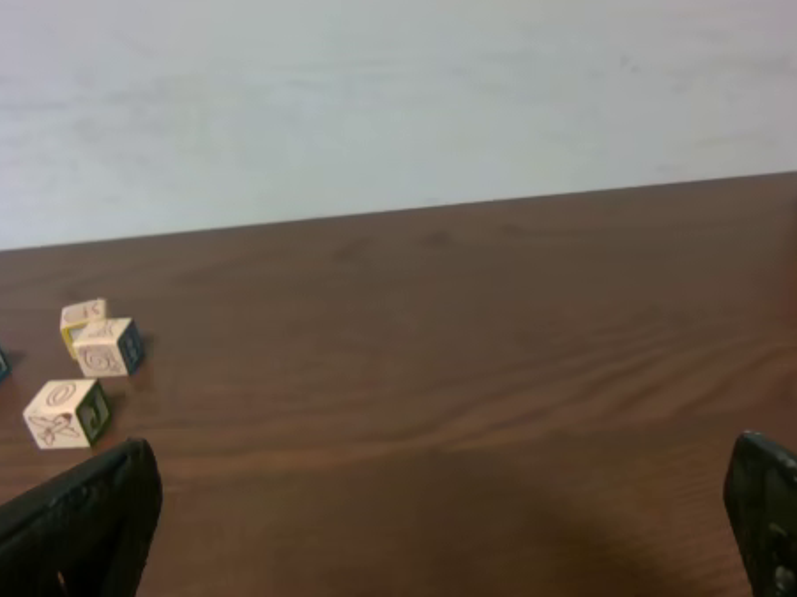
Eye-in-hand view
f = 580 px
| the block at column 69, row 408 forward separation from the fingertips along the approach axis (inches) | 8 |
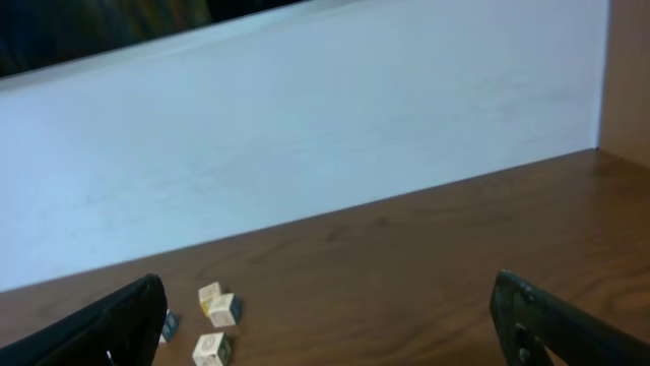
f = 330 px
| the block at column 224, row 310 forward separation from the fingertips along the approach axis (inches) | 10 |
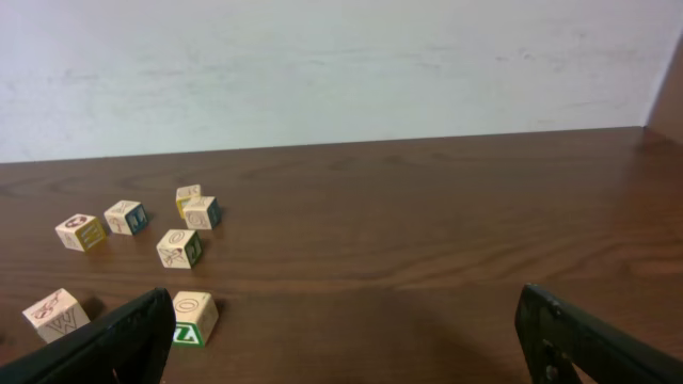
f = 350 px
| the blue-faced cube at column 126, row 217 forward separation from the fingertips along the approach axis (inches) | 11 |
